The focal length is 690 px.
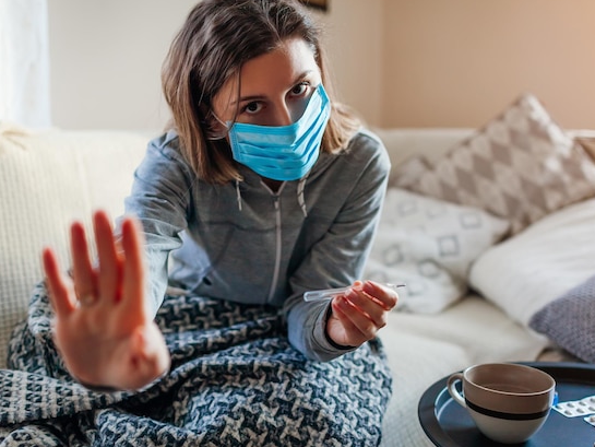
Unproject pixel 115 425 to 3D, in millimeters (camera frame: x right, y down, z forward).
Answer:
(-224, 248, 843)

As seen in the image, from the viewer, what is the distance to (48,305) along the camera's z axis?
107 cm

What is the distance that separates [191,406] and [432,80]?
5.95ft

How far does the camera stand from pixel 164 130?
109 centimetres

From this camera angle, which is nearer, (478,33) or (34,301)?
(34,301)

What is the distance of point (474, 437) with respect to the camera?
2.73 feet

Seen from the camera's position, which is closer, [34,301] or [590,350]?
[34,301]

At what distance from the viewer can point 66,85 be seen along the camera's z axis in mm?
1589

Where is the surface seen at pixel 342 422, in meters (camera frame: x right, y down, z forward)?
(0.06, 0.26, 0.91)

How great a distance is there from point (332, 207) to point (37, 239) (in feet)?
1.70

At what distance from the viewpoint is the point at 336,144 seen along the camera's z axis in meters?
1.06

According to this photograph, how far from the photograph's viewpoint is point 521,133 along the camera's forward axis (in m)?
1.80

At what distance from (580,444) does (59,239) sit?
890mm

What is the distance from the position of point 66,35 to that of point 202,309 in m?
0.82

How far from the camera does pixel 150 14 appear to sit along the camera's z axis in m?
1.73

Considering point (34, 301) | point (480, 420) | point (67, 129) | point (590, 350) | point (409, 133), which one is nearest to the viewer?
point (480, 420)

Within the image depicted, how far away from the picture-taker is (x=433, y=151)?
6.59ft

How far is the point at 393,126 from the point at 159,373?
6.86 feet

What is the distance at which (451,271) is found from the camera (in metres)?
1.69

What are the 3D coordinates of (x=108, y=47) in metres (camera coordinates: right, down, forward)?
(-0.45, -0.42, 1.65)

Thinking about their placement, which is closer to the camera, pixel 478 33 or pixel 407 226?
pixel 407 226

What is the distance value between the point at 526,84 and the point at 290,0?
4.69ft

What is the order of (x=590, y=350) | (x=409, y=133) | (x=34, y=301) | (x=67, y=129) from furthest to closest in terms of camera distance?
(x=409, y=133) > (x=67, y=129) > (x=590, y=350) > (x=34, y=301)
